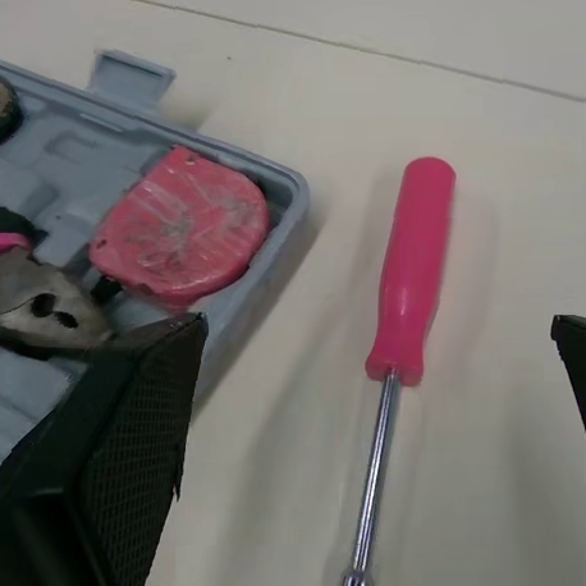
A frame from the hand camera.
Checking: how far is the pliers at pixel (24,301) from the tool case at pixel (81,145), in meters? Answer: 0.083 m
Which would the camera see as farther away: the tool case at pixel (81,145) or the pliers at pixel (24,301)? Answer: The tool case
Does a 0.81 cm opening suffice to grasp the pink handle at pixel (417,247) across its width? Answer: No
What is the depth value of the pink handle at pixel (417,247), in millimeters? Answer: 171 mm
